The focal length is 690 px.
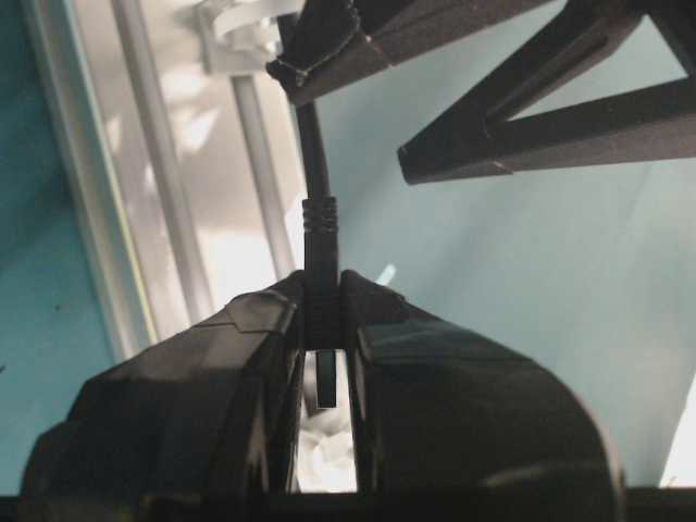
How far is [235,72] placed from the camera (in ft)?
0.612

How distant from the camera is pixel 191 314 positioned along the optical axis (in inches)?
7.08

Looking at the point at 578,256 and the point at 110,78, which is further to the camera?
the point at 578,256

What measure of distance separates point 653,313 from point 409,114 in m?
0.222

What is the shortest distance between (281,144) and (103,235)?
0.057m

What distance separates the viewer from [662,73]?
418 mm

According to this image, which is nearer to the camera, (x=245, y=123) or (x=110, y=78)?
(x=110, y=78)

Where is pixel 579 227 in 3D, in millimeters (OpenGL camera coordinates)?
(124, 15, -351)

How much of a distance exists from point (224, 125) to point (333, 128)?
0.207 ft

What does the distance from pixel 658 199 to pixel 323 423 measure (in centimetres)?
30.2

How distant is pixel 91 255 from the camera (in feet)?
0.597

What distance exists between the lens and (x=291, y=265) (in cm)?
20.2

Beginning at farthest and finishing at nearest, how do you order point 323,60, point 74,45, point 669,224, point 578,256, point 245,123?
point 669,224, point 578,256, point 245,123, point 74,45, point 323,60

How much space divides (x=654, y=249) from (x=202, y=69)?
0.315 metres

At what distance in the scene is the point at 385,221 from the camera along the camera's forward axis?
261 millimetres

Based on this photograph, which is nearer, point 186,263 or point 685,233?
point 186,263

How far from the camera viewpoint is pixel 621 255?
37.9cm

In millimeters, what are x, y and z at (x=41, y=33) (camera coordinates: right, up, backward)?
(-75, 57, -177)

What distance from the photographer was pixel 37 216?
0.179 m

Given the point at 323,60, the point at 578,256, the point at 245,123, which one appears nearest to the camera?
the point at 323,60

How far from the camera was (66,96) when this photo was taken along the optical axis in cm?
17.6

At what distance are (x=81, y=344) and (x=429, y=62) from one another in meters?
0.174

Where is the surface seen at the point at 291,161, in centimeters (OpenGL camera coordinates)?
(-1.2, 2.8, -20.4)
